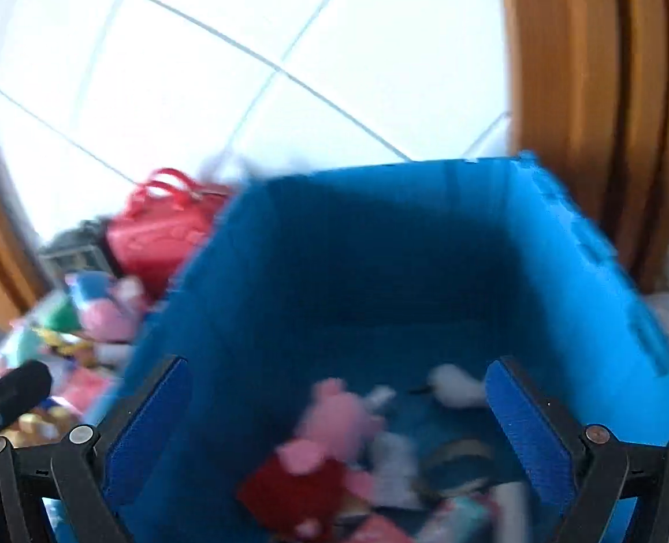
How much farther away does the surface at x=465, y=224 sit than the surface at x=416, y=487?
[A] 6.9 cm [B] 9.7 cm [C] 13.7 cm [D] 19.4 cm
[C] 13.7 cm
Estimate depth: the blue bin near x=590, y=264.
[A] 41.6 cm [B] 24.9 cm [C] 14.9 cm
[B] 24.9 cm
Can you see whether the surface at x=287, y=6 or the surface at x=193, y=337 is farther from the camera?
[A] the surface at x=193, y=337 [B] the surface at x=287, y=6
[B] the surface at x=287, y=6
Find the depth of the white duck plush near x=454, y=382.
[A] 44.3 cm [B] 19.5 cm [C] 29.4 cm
[A] 44.3 cm
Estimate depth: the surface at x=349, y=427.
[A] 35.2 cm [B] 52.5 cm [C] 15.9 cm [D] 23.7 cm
[A] 35.2 cm
